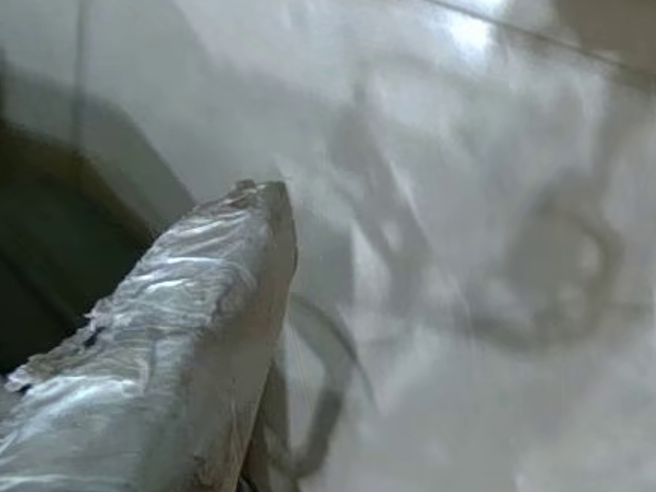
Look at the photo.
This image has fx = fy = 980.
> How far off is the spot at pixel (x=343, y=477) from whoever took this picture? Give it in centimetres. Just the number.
80.9
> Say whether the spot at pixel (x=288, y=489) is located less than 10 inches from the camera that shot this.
No.
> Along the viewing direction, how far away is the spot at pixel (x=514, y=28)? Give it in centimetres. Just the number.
57.4
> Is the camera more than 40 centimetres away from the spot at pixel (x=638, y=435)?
Yes.
